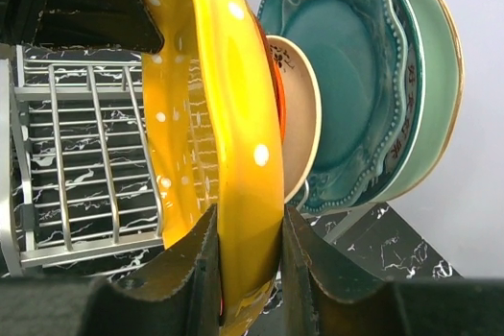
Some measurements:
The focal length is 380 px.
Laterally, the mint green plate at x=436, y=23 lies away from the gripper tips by 11.8 centimetres right.
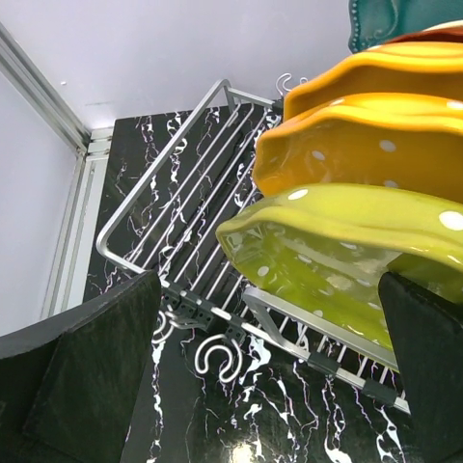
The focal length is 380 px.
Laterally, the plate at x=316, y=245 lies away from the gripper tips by 1.5 centimetres right.
